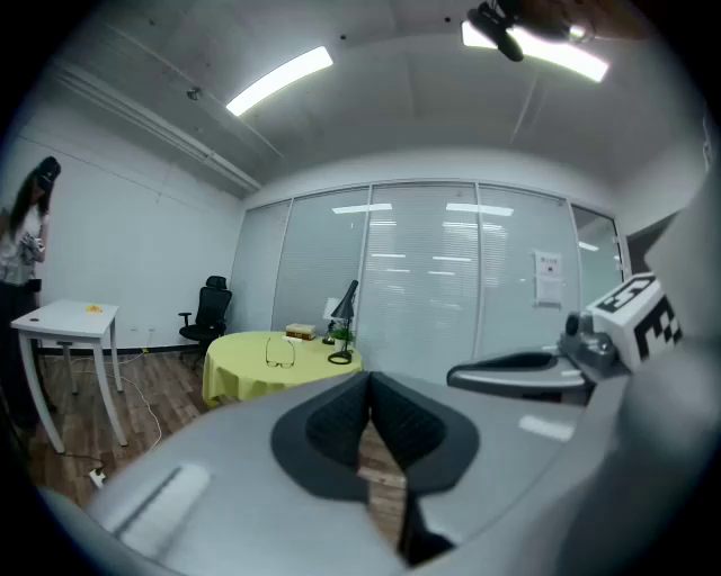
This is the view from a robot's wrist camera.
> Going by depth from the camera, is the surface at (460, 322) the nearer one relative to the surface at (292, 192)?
Yes.
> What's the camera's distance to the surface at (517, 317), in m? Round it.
1.2 meters from the camera.
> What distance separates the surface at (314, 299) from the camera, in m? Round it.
Close to 1.8 meters.
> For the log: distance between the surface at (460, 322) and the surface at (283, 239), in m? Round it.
2.3 meters or so.
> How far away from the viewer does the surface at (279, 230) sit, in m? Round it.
Its depth is about 2.2 meters.
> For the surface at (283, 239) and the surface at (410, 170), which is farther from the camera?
The farther one is the surface at (283, 239).
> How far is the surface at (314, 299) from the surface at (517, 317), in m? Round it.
It's about 2.0 meters.
